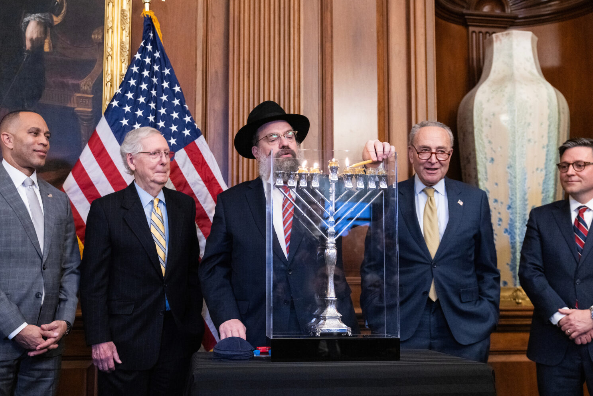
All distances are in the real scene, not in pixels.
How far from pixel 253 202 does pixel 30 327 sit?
112 cm

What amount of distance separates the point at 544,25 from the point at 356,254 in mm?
3718

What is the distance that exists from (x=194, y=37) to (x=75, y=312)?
2.08m

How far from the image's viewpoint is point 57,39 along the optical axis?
3.85m

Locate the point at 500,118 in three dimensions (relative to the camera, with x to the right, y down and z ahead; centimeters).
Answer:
(141, -54, 407)

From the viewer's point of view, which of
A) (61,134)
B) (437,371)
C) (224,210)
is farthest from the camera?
(61,134)

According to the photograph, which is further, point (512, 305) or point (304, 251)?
point (512, 305)

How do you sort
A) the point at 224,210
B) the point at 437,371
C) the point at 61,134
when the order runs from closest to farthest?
the point at 437,371
the point at 224,210
the point at 61,134

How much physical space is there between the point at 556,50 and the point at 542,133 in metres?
1.09

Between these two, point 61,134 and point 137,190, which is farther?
point 61,134

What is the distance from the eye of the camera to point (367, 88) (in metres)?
4.00

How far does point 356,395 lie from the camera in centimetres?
162

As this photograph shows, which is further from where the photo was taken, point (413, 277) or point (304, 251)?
point (413, 277)

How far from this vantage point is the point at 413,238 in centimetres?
269

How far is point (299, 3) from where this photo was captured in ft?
13.2

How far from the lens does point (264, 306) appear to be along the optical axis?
93.7 inches

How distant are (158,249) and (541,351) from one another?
1.98 m

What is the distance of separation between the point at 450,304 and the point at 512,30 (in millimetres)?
2883

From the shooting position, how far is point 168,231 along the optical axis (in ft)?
9.53

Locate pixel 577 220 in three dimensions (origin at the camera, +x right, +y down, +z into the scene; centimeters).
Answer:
(148, 12, 310)

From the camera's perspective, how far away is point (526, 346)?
3971 mm

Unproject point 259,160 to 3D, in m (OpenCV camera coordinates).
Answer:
(-0.18, -0.18, 2.86)

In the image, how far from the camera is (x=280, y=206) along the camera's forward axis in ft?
6.31
